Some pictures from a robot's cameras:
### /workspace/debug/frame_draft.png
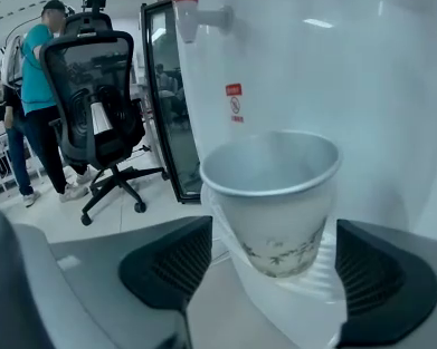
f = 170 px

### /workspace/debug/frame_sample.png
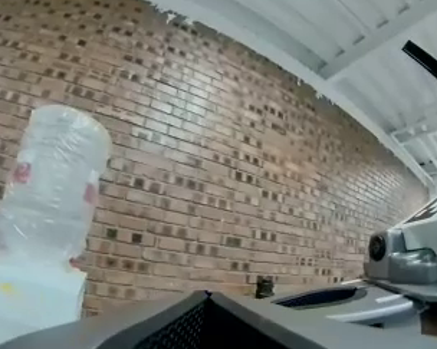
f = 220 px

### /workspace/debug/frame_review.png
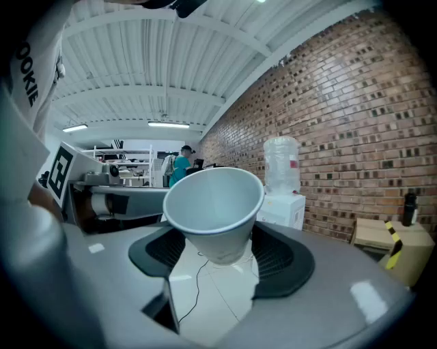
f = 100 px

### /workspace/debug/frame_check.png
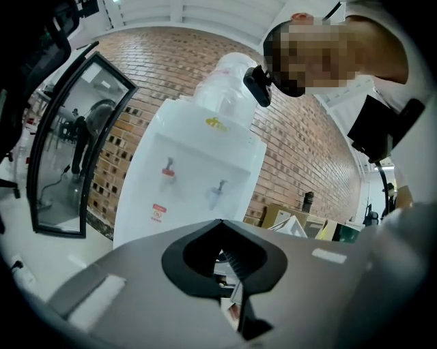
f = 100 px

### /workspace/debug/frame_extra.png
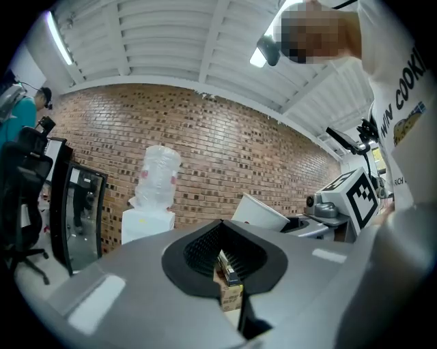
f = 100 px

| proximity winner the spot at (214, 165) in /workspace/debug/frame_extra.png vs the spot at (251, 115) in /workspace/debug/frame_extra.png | spot at (214, 165) in /workspace/debug/frame_extra.png |
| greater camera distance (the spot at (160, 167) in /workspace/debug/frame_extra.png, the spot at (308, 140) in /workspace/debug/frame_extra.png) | spot at (308, 140) in /workspace/debug/frame_extra.png |
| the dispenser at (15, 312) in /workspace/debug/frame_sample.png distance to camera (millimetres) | 299 |
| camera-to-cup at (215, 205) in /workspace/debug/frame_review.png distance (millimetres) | 98 |
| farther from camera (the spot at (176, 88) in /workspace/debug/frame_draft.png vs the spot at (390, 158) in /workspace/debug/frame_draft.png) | spot at (176, 88) in /workspace/debug/frame_draft.png |
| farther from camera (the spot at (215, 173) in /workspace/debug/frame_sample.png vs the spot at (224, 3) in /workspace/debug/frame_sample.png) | spot at (224, 3) in /workspace/debug/frame_sample.png |
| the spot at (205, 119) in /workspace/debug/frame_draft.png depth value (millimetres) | 226 |
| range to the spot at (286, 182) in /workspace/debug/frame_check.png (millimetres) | 782 |
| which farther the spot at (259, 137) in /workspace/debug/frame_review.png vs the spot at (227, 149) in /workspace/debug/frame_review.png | spot at (227, 149) in /workspace/debug/frame_review.png |
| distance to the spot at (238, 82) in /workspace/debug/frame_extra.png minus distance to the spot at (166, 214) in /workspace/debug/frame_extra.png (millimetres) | 828 |
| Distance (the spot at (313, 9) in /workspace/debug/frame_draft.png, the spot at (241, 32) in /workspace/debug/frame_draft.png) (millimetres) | 71 |
